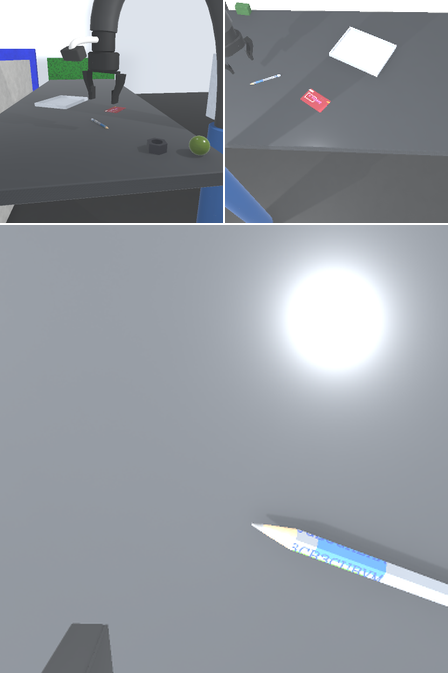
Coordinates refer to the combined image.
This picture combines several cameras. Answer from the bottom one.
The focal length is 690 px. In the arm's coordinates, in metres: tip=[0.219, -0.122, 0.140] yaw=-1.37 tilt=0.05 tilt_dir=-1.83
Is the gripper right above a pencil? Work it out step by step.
Pencil: pixel (406, 579)
Where the gripper would land: (274, 472)
Offset right in the image ≈ 0.043 m
Offset up in the image ≈ -0.035 m
Image right, in the arm's axes = (cos(yaw), sin(yaw)) = (cos(-1.37), sin(-1.37)) = (0.199, -0.980)
Image up, in the arm's axes = (-sin(yaw), cos(yaw)) = (0.980, 0.199)
Move = offset right × image right + offset up × image up = 0.043 × (0.199, -0.980) + (-0.035) × (0.980, 0.199) = (-0.026, -0.049) m
New position = tip + move = (0.219, -0.122) + (-0.026, -0.049) = (0.193, -0.171) m
Distance to move = √((-0.026)² + (-0.049)²) = 0.055 m
Lined up (within 0.02 m)? 0.055 ≥ 0.02, so no
